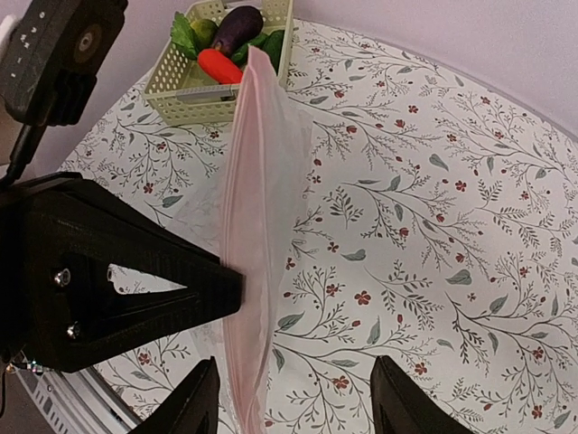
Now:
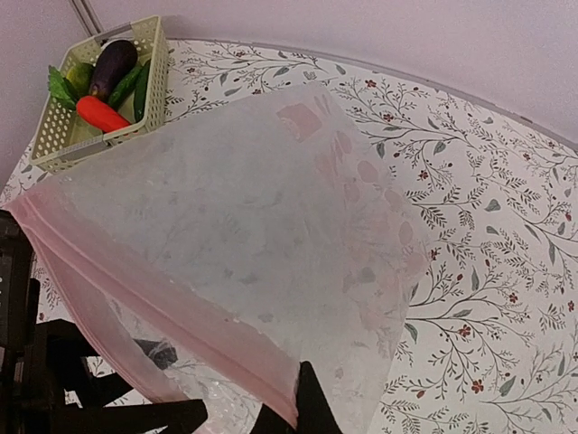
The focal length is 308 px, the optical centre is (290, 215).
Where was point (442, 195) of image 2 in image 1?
[539, 219]
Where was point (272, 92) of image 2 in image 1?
[395, 87]
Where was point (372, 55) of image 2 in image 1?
[488, 75]
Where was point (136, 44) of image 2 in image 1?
[262, 15]
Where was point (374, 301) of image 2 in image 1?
[467, 303]
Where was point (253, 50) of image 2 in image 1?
[378, 45]
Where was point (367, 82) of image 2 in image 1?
[482, 98]
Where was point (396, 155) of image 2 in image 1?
[503, 171]
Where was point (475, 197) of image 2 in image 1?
[566, 227]
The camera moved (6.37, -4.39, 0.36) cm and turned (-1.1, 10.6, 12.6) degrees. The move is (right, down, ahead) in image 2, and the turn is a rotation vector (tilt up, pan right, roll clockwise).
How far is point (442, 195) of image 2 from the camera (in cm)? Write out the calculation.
Match in image 1: (539, 219)
Lens distortion: too large to triangulate
Estimated depth ≈ 38.6 cm
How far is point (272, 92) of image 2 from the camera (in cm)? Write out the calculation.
Match in image 1: (395, 87)
Lens distortion: too large to triangulate
Estimated depth ≈ 44.2 cm
